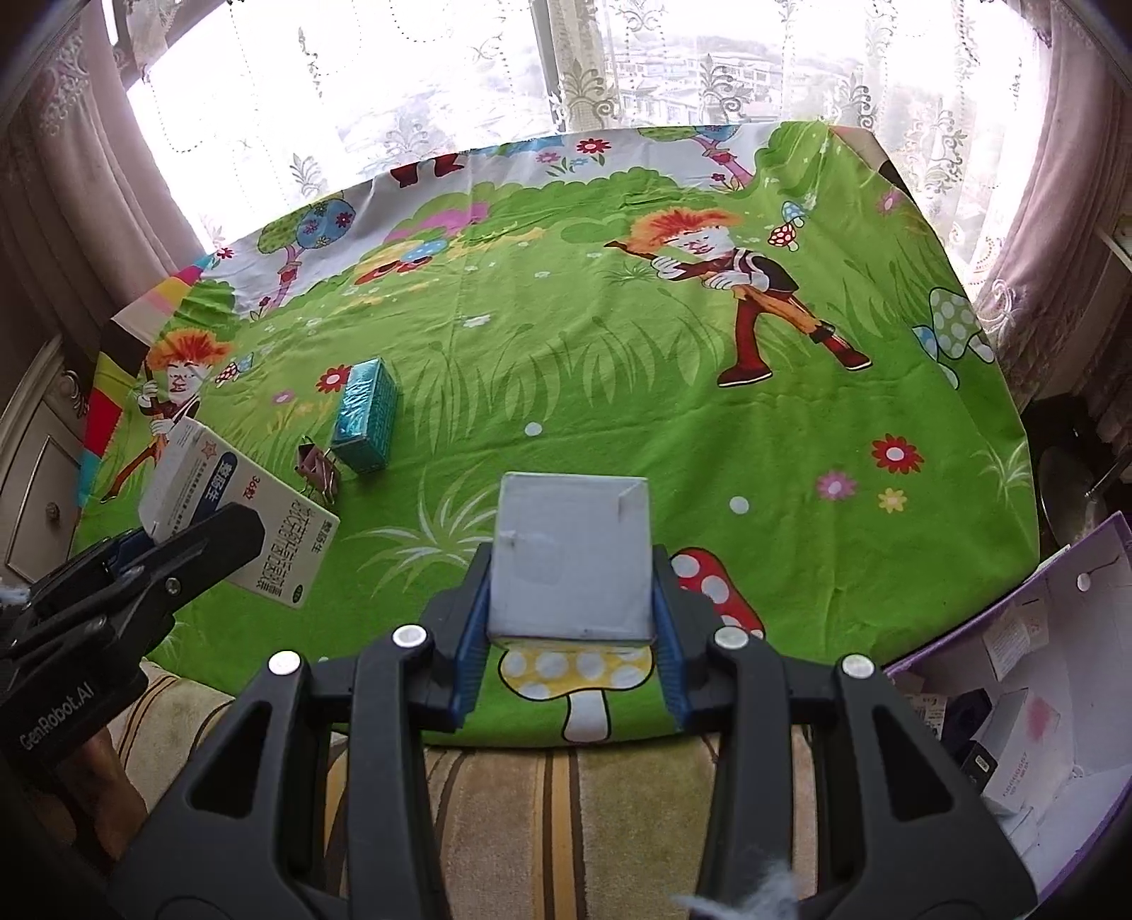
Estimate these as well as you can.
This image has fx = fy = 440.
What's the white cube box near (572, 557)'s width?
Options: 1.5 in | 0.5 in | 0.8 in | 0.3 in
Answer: 1.5 in
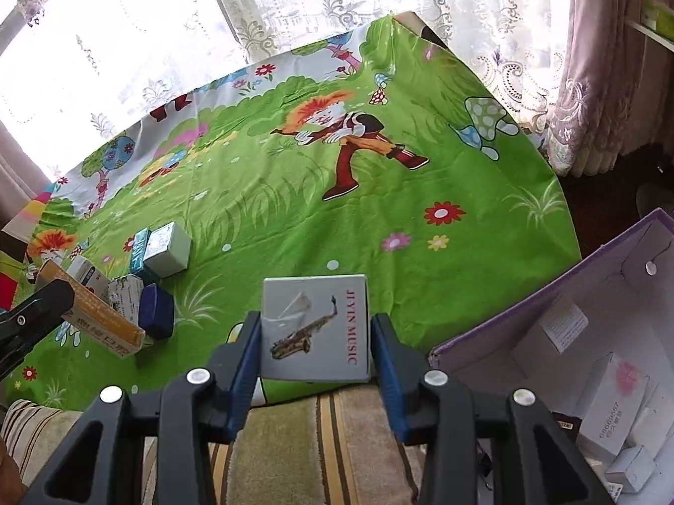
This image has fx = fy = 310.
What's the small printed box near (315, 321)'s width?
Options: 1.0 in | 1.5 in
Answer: 1.5 in
